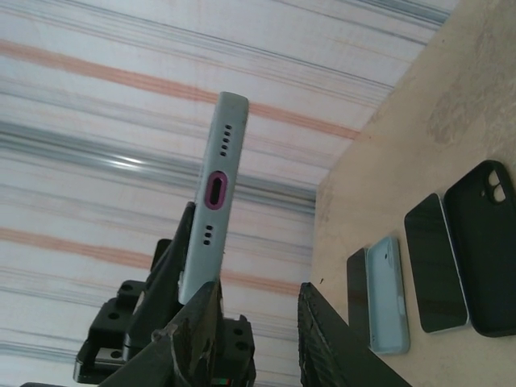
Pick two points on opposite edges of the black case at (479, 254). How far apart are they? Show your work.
Physical size ~ 15.7 cm
Edge pixels: (479, 164), (479, 332)
Size in pixels = 332 - 164 = 168 px
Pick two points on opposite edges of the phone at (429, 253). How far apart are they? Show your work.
Physical size ~ 14.5 cm
Edge pixels: (418, 204), (447, 329)
Size in pixels = sqrt((447 - 418)**2 + (329 - 204)**2) = 128 px
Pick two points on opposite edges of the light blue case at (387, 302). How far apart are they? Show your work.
Physical size ~ 15.1 cm
Edge pixels: (384, 238), (390, 353)
Size in pixels = sqrt((390 - 384)**2 + (353 - 238)**2) = 115 px
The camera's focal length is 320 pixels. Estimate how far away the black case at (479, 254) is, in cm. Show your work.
Distance from the camera = focal length * physical size / size in pixels = 320 * 15.7 / 168 = 29.9 cm
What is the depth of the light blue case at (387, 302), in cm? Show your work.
Distance from the camera = focal length * physical size / size in pixels = 320 * 15.1 / 115 = 42.0 cm
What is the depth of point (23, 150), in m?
0.846
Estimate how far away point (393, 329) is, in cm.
39.6
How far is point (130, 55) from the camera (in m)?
0.577
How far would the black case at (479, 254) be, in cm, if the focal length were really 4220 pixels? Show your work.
Distance from the camera = focal length * physical size / size in pixels = 4220 * 15.7 / 168 = 394.4 cm
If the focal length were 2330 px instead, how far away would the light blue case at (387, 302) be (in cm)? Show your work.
Distance from the camera = focal length * physical size / size in pixels = 2330 * 15.1 / 115 = 305.9 cm
